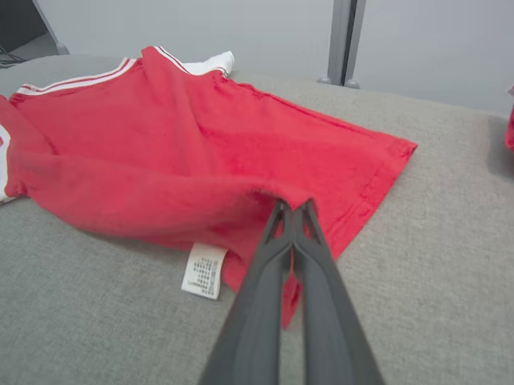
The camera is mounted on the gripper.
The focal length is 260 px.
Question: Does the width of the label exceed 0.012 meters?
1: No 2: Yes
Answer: 2

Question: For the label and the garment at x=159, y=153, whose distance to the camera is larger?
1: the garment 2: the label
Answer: 1

